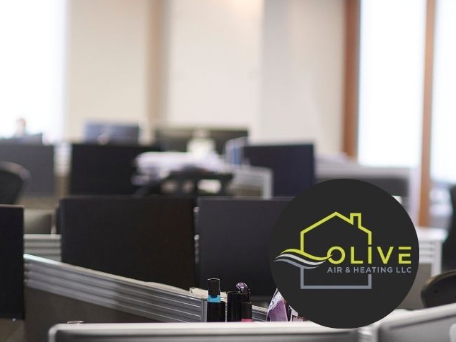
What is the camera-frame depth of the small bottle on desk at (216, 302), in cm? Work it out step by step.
Opposite edges: (215, 278), (214, 322)
Actual size parallel to the image plane ~ 9.3 cm
Apparent size = sqrt((215 - 214)**2 + (322 - 278)**2) = 44 px
Focal length ~ 2280 px
Depth = focal length * actual size / apparent size = 2280 * 9.3 / 44 = 481.9 cm
